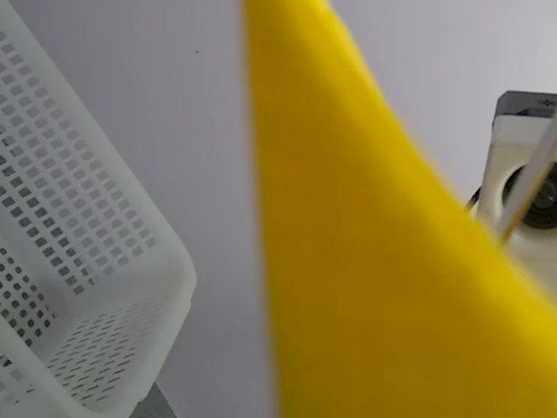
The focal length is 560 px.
The estimated depth of the spot at 18,233 from the camera is 611 mm.
The range from the camera to the spot at 502,32 is 644 mm.
The spot at 439,16 lies at roughly 659 mm from the camera.
